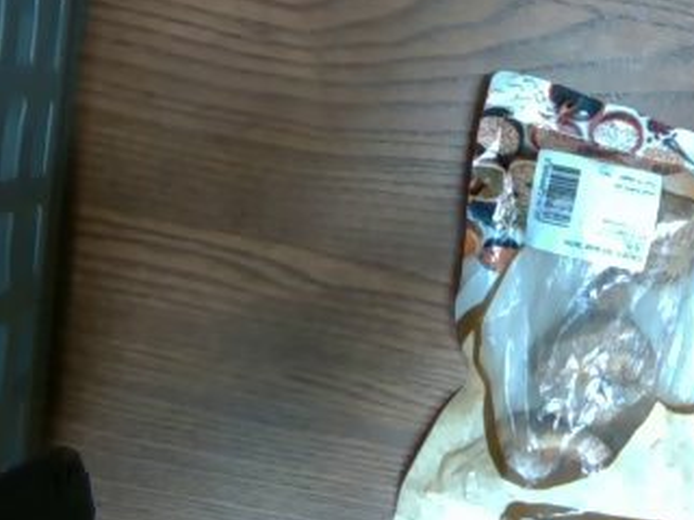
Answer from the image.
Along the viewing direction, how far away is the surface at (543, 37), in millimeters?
Close to 281 millimeters.
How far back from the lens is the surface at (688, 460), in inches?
Depth: 11.0 inches.
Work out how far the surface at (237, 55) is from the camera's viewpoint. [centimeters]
29.6 centimeters or so.
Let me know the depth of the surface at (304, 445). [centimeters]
32.1 centimeters or so.
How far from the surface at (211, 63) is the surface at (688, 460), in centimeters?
Roughly 25.8 centimeters in a straight line.
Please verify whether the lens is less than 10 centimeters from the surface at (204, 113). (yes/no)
no
